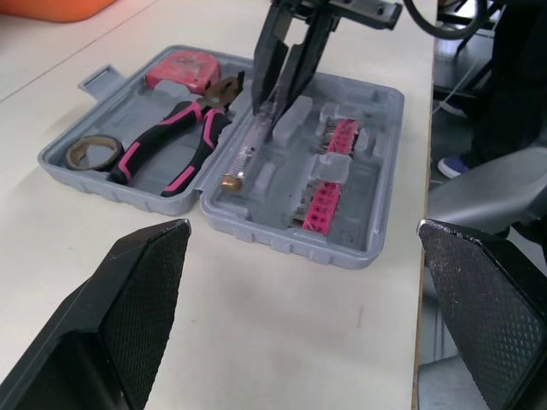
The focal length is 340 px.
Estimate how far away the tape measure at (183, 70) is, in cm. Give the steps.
Real span ≈ 6.3 cm
Edge pixels: (153, 66), (219, 75)
Span in the image = √((219 - 153)² + (75 - 66)²) = 67 px
Distance from the camera = focal length · real span / span in the image = 340 · 6.3 / 67 = 32.0 cm
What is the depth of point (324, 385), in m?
0.165
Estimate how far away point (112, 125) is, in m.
0.277
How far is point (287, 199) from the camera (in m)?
0.237
